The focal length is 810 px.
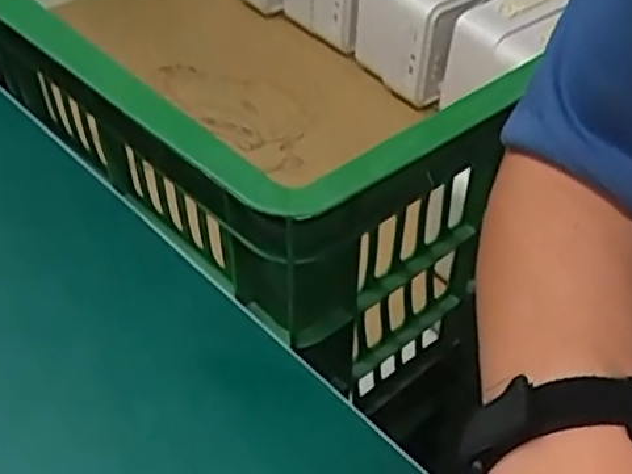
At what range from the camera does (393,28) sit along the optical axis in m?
0.669

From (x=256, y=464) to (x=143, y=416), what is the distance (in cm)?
5.6

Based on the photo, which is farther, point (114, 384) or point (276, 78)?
point (276, 78)

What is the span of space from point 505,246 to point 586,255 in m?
0.041

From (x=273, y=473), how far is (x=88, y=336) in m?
0.114

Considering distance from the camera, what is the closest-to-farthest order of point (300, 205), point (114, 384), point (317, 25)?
point (300, 205), point (114, 384), point (317, 25)

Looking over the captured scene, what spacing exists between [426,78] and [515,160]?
13.33 inches

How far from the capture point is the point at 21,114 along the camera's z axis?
1.649ft

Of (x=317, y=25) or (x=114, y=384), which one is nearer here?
(x=114, y=384)

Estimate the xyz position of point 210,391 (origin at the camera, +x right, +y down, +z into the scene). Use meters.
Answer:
(-0.048, 0.071, 0.370)

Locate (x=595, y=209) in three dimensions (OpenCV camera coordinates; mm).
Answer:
(110, -11, 315)

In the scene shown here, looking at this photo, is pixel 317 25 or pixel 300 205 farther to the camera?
pixel 317 25

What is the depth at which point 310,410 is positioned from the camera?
360 millimetres

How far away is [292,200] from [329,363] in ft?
0.483

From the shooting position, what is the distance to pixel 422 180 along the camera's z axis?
0.393 m

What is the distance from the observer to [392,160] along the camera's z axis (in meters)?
0.355

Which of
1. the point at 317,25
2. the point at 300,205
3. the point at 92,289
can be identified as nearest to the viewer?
the point at 300,205

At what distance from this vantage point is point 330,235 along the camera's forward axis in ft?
1.181

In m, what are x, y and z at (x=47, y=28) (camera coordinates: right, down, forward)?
(-0.133, -0.104, 0.421)

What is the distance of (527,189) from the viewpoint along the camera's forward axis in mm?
345

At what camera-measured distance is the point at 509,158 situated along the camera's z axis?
1.197ft

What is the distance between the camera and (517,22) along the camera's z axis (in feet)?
2.034

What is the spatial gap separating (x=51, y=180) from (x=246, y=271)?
13.1 centimetres
